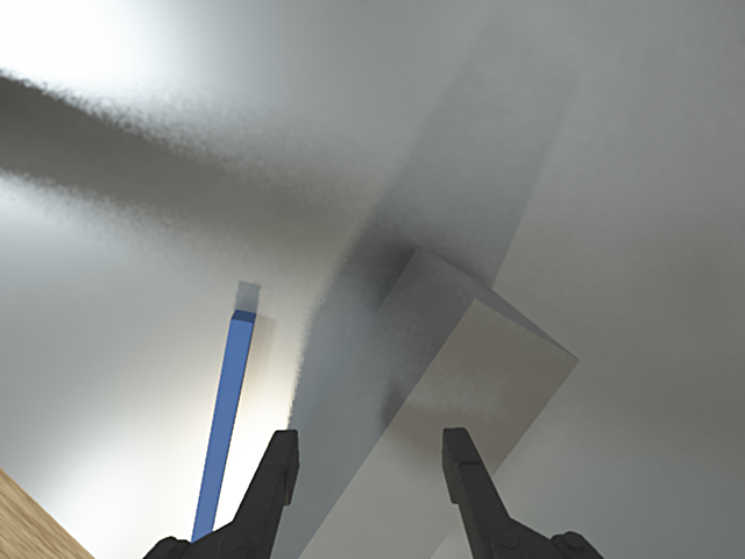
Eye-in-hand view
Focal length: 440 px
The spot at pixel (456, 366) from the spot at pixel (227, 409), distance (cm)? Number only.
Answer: 16.7
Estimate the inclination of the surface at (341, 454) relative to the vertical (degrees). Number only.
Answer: 0
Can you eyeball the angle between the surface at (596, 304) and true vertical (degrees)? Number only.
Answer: 90
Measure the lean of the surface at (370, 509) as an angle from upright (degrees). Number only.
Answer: 90
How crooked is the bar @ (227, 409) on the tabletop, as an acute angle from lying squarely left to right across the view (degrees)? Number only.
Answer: 76
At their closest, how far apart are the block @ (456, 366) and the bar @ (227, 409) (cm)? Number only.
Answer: 3.6
